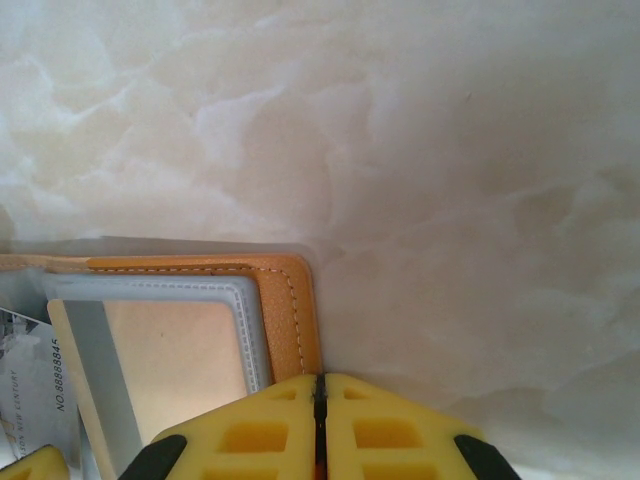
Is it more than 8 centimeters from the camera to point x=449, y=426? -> No
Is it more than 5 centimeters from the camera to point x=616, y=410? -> Yes
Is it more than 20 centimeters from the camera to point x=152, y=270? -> No
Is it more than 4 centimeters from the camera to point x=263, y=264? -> Yes
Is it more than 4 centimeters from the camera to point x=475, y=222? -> Yes
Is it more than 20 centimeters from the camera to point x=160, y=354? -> No
